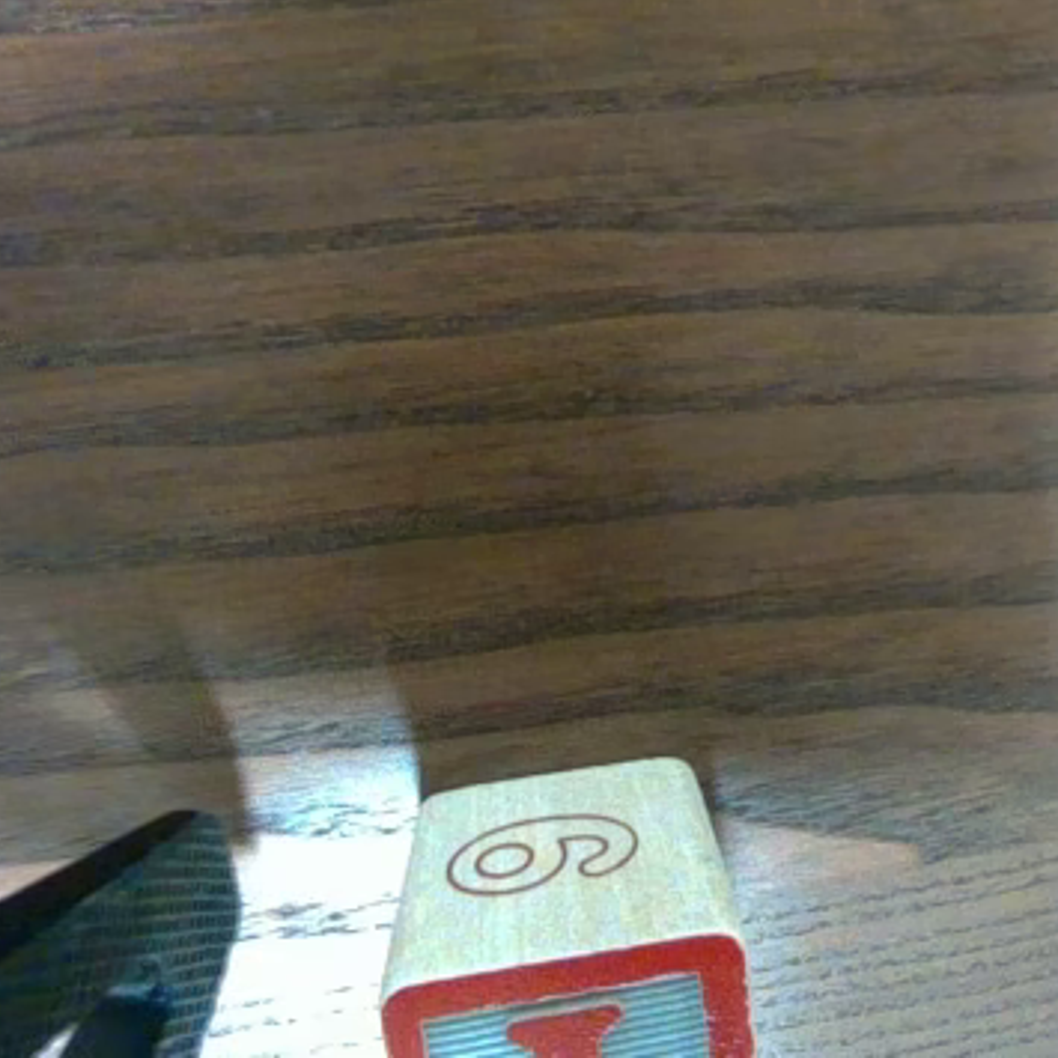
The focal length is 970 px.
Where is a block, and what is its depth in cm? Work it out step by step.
Position in the image: (564, 943)
Endpoints: (400, 908), (731, 908)
Apparent size = 731 - 400 = 331 px
True size ≈ 2.9 cm
Depth = focal length × true size / apparent size = 970 × 2.9 / 331 = 8.5 cm
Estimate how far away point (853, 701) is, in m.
0.109
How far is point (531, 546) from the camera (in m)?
0.100
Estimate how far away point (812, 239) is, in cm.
9.6
